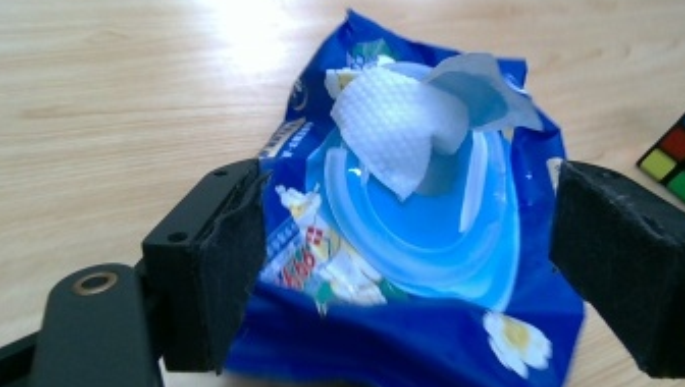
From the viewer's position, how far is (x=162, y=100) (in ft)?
0.772

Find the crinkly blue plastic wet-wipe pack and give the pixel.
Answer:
[412, 243]

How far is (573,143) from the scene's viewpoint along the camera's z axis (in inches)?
10.59

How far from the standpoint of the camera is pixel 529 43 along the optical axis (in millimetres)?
330

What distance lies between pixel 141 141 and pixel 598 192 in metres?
0.200

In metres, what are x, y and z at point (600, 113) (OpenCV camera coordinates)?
(0.178, -0.055, 0.293)

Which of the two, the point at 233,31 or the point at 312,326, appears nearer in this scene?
the point at 312,326

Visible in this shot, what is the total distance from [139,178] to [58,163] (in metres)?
0.036

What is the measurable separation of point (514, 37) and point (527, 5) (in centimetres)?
6.2

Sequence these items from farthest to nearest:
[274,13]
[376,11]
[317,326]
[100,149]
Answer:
1. [376,11]
2. [274,13]
3. [100,149]
4. [317,326]

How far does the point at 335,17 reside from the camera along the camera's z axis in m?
0.308

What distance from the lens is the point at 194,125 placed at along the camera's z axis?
0.752ft

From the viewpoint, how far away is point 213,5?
0.956ft

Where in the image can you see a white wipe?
(396, 125)

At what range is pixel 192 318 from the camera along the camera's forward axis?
0.237ft

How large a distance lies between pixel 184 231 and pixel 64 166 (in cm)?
16.5

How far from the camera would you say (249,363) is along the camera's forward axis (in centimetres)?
13.4

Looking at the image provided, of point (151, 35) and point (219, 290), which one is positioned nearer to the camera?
point (219, 290)

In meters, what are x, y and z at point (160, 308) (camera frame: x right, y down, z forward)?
(-0.028, 0.018, 0.070)
